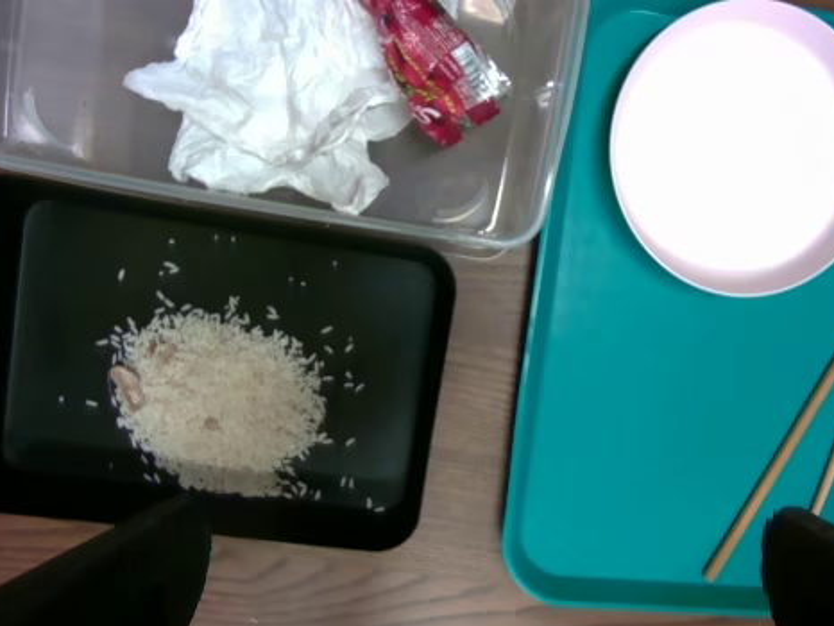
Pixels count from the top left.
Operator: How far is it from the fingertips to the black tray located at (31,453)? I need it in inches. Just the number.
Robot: 15.4
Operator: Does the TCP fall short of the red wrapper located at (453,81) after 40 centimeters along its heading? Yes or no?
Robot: No.
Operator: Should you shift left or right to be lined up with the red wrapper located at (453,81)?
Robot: left
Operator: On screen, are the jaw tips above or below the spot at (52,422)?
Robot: Below.
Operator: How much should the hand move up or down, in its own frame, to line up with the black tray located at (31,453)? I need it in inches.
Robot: down by 6.3
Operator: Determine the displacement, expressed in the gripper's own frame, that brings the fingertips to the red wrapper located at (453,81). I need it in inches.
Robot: left by 0.8, up by 2.0, forward by 11.7
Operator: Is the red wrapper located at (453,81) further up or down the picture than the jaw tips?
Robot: Up.
